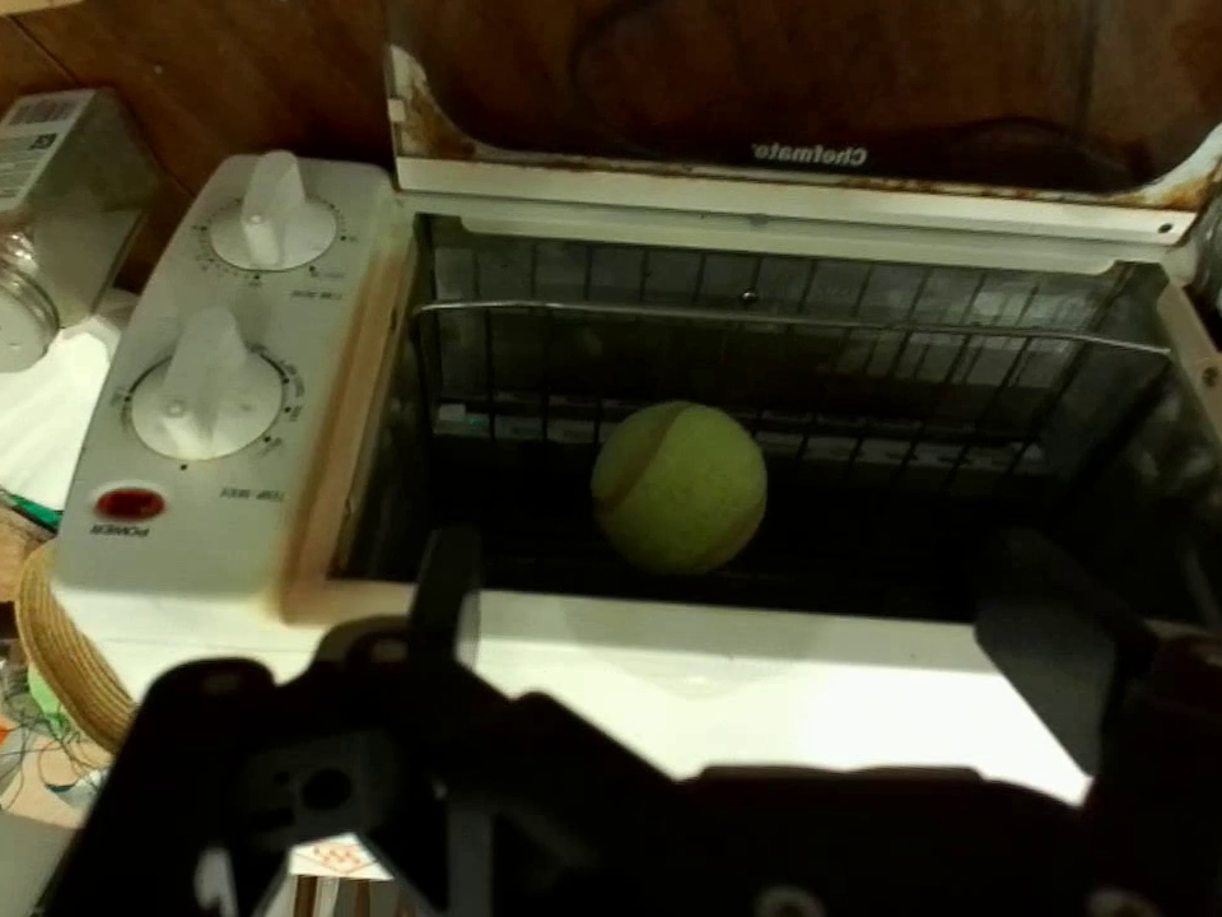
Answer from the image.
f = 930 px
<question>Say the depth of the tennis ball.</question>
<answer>about 32.1cm</answer>
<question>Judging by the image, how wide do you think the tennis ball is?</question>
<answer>about 6.2cm</answer>
